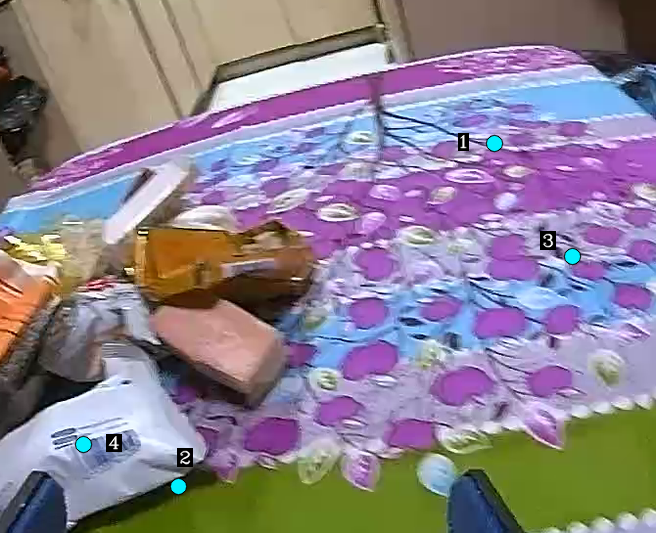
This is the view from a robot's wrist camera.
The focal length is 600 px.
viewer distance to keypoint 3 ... 280 mm.
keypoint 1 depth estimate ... 390 mm.
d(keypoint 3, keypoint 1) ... 134 mm.
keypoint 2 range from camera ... 225 mm.
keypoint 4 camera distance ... 201 mm.
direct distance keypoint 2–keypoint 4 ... 45 mm.
